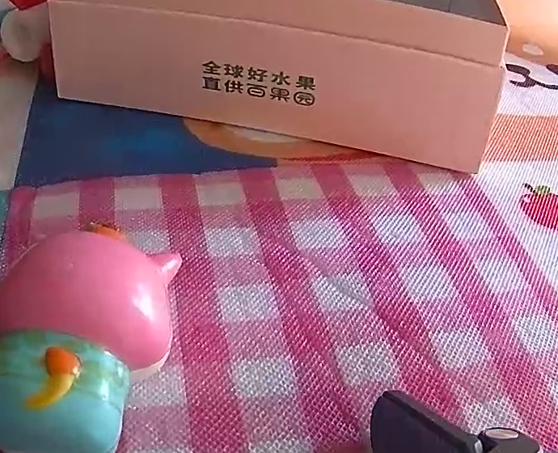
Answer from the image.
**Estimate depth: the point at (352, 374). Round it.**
approximately 17 cm

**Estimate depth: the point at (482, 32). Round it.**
approximately 22 cm

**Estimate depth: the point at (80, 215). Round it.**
approximately 21 cm

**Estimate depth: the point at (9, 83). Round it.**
approximately 29 cm

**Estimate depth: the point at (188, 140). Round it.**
approximately 26 cm

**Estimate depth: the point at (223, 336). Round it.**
approximately 17 cm

